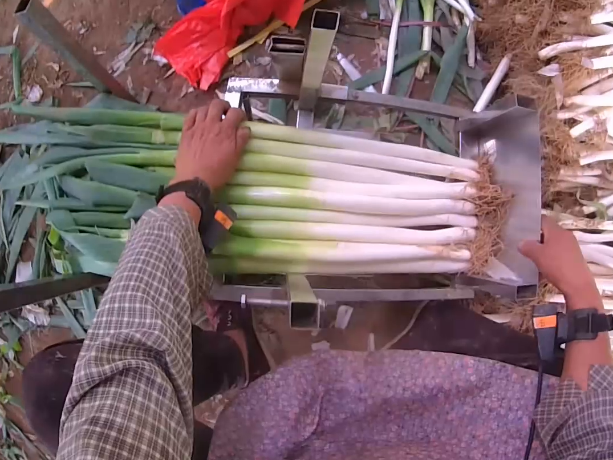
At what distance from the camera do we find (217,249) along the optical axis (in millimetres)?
452

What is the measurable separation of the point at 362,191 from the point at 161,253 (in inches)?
11.82

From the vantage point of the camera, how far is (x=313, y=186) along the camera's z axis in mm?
497

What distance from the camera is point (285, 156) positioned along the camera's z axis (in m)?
0.500

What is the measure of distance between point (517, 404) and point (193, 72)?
84.5 cm

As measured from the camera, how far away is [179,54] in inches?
26.43

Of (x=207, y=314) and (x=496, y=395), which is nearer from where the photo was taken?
(x=496, y=395)

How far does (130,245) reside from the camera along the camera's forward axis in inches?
11.75

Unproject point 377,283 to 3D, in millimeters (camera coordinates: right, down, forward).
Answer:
(146, 112, 718)

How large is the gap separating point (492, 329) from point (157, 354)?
0.516m

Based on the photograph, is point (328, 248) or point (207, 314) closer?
point (328, 248)

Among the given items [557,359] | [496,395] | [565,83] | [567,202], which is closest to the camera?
[557,359]

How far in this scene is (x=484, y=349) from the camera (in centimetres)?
49.9

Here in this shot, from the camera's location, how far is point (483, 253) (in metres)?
0.504

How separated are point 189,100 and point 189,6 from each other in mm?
246

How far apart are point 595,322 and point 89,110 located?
2.463 feet

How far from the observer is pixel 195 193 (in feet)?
1.318

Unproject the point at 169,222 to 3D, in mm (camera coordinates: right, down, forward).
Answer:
(-139, -7, 335)

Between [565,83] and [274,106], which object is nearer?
[565,83]

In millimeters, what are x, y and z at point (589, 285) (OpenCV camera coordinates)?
(325, 69, 307)

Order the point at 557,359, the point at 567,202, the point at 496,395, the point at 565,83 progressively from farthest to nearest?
the point at 567,202 > the point at 565,83 > the point at 496,395 > the point at 557,359

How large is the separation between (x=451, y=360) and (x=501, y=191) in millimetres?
273

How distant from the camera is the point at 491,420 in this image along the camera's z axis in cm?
34.8
